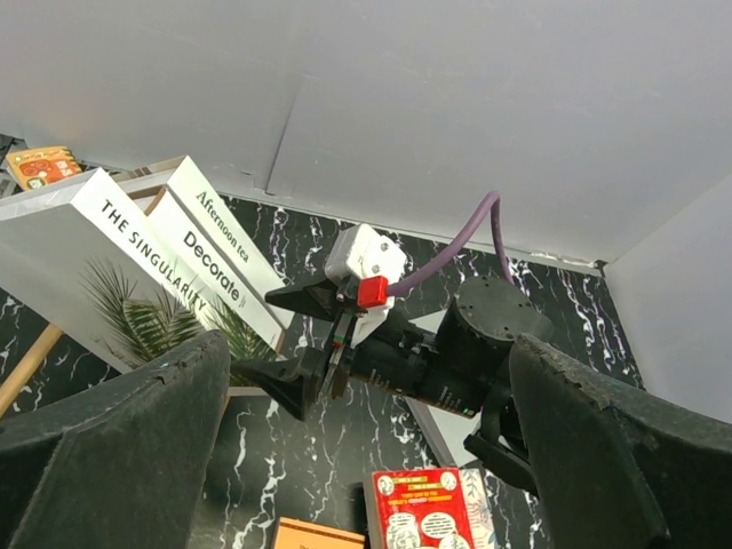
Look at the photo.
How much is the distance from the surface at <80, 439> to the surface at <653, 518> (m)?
0.086 m
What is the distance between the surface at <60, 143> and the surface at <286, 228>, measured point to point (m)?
0.365 m
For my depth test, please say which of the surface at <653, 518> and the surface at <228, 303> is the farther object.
The surface at <228, 303>
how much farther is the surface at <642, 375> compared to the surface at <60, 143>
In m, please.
0.195 m
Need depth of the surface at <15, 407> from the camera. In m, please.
0.550 m
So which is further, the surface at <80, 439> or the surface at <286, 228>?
The surface at <286, 228>
